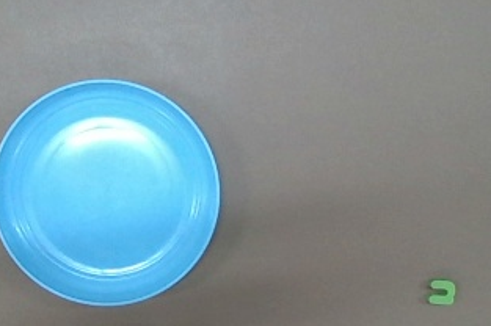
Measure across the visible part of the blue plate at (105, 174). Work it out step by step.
Physical size ≈ 19.6 cm
Edges: (105, 80), (105, 304)
Size in pixels = 304 − 80 = 224 px
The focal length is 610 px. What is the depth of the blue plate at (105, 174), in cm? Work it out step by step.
Distance from the camera = focal length × physical size / size in pixels = 610 × 19.6 / 224 = 53.4 cm
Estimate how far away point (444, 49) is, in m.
0.536
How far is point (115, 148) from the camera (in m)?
0.539
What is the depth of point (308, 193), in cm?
55.4
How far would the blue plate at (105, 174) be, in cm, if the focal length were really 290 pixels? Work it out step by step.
Distance from the camera = focal length × physical size / size in pixels = 290 × 19.6 / 224 = 25.4 cm
